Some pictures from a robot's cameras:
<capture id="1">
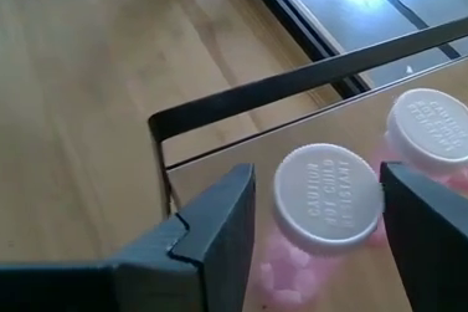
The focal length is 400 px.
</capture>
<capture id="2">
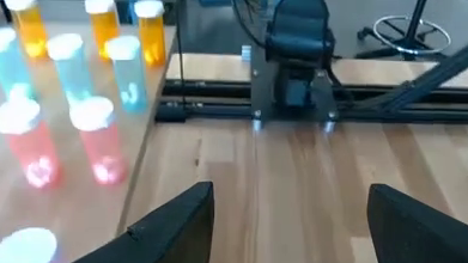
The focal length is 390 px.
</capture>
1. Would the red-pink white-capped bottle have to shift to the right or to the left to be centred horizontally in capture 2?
right
